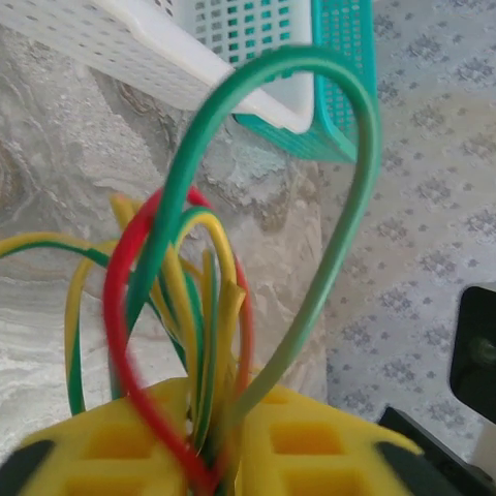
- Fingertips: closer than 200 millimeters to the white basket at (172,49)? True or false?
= True
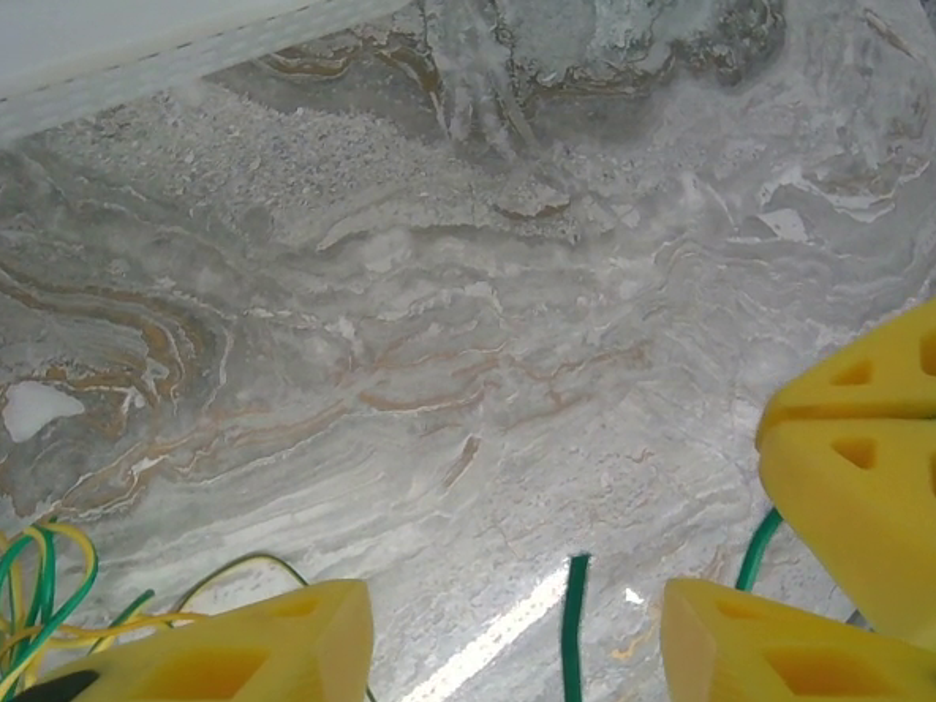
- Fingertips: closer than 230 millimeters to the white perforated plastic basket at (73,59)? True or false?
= True
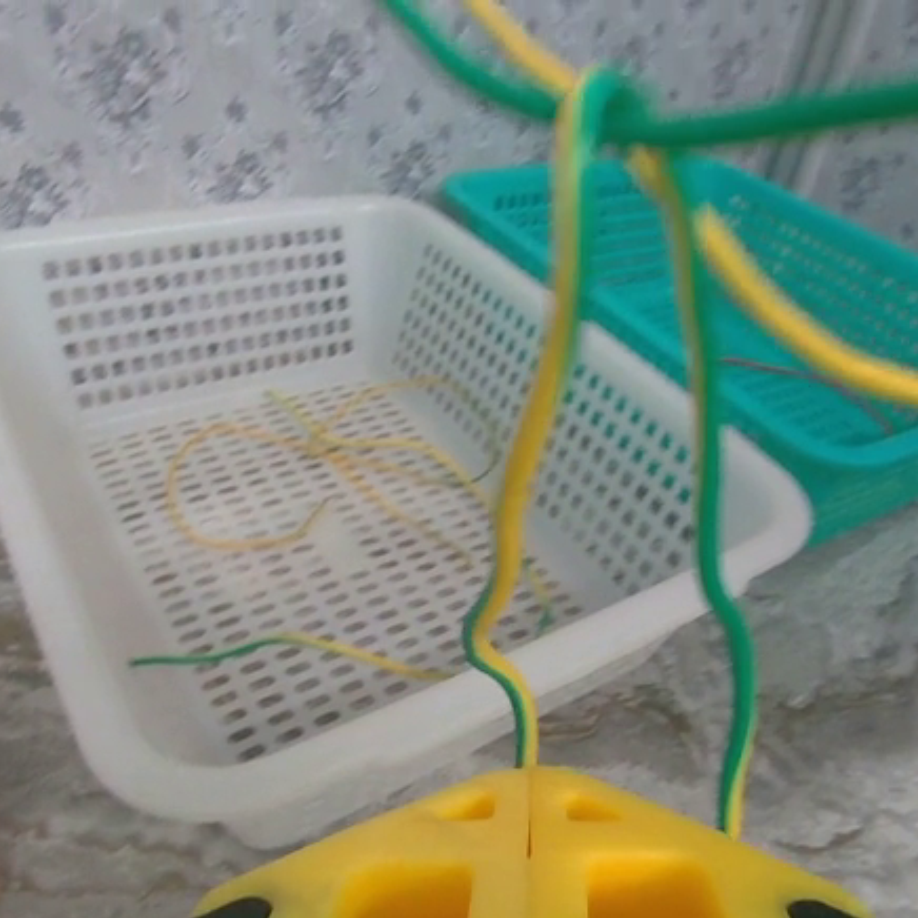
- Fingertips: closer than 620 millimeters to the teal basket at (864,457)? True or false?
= True
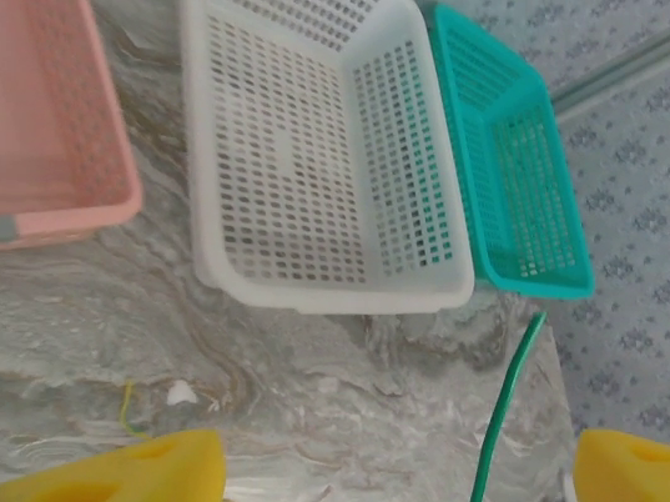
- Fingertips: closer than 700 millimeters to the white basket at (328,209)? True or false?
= True
